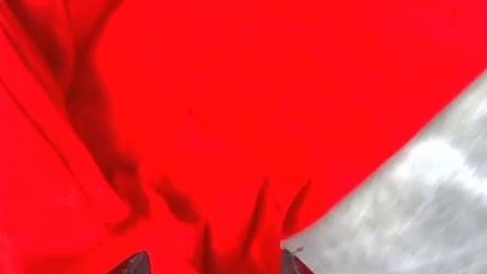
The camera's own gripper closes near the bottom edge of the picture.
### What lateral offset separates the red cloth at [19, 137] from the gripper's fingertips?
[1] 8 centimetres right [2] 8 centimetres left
2

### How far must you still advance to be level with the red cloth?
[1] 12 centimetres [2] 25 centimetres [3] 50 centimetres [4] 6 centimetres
4

